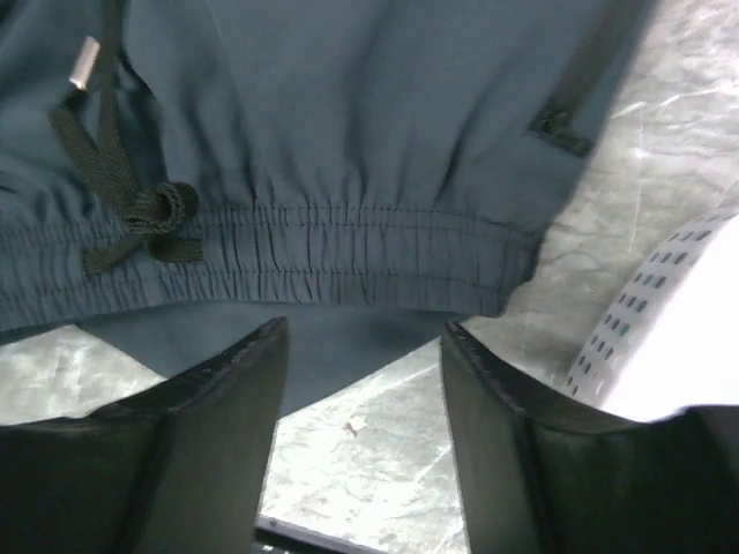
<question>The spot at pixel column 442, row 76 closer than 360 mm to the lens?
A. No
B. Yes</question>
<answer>B</answer>
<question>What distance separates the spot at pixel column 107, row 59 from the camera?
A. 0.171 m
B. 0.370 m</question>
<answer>A</answer>
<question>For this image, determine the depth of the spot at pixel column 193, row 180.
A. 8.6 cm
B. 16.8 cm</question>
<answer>B</answer>
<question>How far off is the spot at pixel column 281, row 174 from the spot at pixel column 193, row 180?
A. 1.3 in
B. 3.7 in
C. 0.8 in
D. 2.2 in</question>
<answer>A</answer>
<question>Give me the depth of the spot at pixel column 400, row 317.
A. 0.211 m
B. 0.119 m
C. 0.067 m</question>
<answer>A</answer>
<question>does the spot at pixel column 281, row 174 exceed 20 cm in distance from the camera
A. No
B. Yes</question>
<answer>A</answer>
